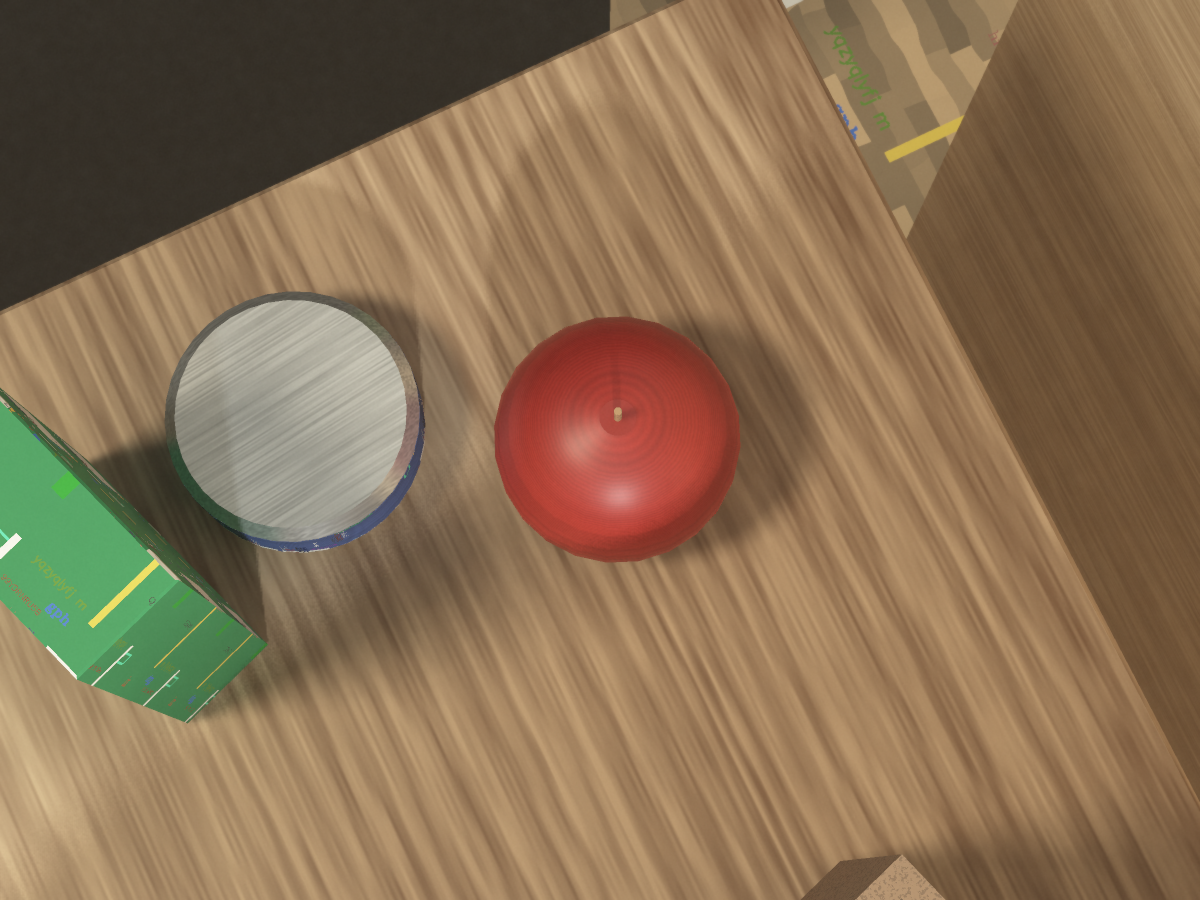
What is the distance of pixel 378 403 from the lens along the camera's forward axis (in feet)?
2.64

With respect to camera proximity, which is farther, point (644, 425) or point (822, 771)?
point (822, 771)

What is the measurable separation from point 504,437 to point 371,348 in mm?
60

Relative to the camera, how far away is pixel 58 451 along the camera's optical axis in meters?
0.68

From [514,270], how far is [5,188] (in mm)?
387

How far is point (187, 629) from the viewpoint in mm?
706

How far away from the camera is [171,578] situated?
65.0cm

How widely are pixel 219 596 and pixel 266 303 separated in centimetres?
9.9

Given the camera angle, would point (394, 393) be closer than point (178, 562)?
No

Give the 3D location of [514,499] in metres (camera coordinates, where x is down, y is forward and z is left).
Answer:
(0.016, 0.788, 0.028)

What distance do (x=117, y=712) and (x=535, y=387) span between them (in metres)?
0.18

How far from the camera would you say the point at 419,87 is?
4.159ft

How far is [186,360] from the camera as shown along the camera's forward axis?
0.81 m

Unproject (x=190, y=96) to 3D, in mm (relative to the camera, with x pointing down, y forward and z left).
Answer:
(-166, 1136, 192)

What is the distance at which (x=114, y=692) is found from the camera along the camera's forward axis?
694 millimetres

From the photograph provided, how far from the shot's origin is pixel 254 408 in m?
0.80

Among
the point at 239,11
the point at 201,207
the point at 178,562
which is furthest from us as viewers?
the point at 201,207
